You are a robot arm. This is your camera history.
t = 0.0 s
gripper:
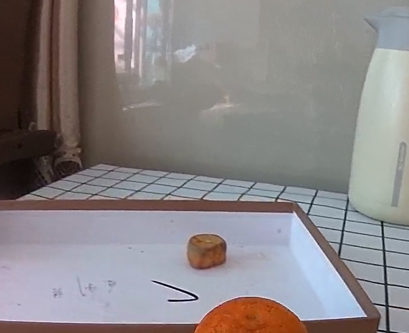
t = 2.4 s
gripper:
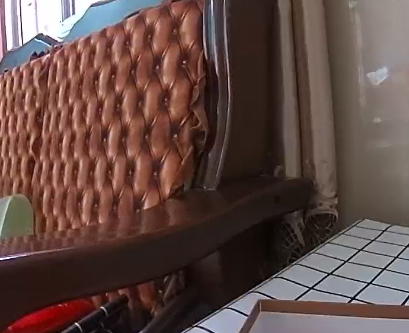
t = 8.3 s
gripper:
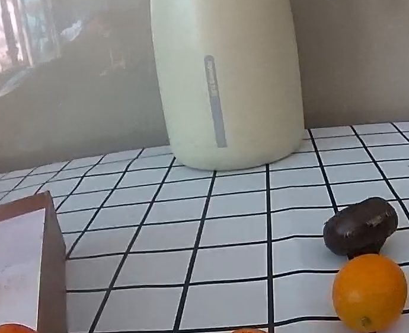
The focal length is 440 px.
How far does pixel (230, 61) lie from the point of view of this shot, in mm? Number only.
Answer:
354
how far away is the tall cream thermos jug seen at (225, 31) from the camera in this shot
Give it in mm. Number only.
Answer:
349
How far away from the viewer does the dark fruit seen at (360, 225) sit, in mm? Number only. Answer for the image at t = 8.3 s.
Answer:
216
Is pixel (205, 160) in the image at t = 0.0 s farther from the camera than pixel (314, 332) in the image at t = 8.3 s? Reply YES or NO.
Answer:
YES
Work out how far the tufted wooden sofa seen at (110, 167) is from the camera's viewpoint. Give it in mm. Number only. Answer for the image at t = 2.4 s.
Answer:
676
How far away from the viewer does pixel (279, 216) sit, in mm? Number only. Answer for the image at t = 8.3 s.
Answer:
297
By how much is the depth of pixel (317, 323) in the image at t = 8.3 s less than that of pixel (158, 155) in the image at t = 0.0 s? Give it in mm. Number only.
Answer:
562
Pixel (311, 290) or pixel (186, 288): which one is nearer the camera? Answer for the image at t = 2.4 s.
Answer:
pixel (311, 290)
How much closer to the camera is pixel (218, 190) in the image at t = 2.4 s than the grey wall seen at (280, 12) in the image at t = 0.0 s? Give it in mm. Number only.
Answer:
91
